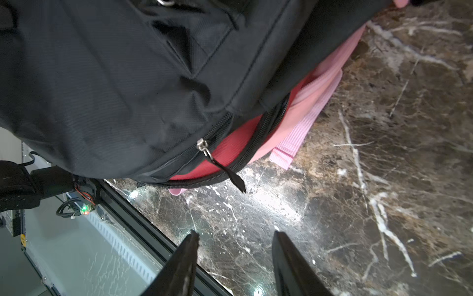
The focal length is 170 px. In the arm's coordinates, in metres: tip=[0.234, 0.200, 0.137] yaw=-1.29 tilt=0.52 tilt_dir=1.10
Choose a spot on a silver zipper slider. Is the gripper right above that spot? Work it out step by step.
Silver zipper slider: at (203, 146)
Going straight down, the gripper lands at: (275, 178)
Offset right in the picture ~ -0.035 m
Offset up in the picture ~ 0.049 m
Picture right, in the arm's axes = (cos(yaw), sin(yaw)) = (cos(-1.29), sin(-1.29)) = (0.277, -0.961)
Picture up, in the arm's axes = (-sin(yaw), cos(yaw)) = (0.961, 0.277)
Move = offset right * picture right + offset up * picture up = -0.035 * (0.277, -0.961) + 0.049 * (0.961, 0.277) = (0.037, 0.047) m
Goal = tip + move = (0.234, 0.200) + (0.037, 0.047) = (0.271, 0.247) m
Length of the move = sqrt(0.037**2 + 0.047**2) = 0.060 m
Lined up (within 0.02 m)? 0.060 >= 0.02, so no
